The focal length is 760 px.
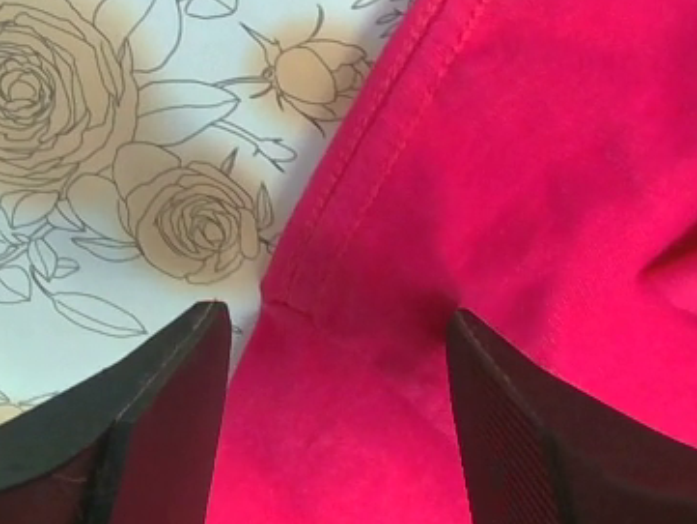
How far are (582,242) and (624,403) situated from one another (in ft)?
0.15

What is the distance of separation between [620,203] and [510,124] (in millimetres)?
29

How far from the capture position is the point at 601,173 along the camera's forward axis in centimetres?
15.0

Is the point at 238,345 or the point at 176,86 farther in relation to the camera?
the point at 238,345

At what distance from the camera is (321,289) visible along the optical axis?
0.16 meters

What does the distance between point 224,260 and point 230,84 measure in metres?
0.04

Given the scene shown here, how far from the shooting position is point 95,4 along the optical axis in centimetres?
13.4

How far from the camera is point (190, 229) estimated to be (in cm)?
15.5

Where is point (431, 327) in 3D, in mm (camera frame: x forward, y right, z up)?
(164, 18, -14)

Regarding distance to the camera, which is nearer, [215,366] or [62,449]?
[62,449]

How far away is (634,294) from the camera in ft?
0.53

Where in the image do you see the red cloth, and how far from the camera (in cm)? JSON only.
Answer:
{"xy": [663, 53], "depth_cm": 14.1}

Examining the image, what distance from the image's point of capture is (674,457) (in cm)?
7.7

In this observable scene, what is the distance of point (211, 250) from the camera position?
158mm

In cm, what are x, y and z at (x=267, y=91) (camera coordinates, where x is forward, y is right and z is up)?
(14.4, -1.6, 3.3)

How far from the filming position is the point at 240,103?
14.5cm

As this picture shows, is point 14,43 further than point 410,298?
No

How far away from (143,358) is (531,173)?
0.08 meters
